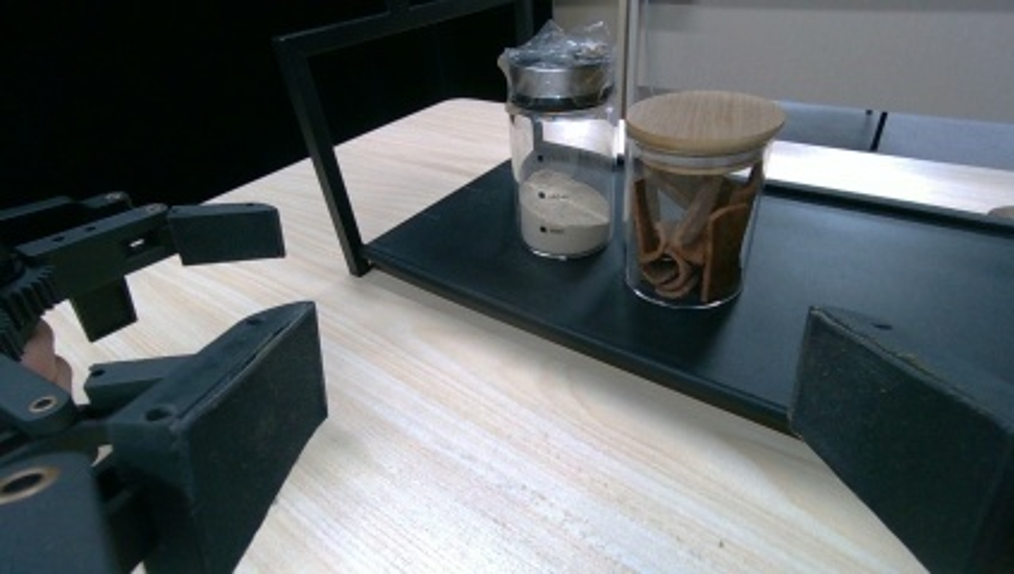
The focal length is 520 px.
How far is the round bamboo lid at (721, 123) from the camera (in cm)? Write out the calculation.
Real size ≈ 6.3 cm
Edges: (627, 123), (783, 123)
Size in the image = 783 - 627 = 156 px
Distance = focal length · real size / size in the image = 520 · 6.3 / 156 = 21.0 cm
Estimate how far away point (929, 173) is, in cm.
38.2
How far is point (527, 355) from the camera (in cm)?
25.6
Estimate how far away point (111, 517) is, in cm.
4.8
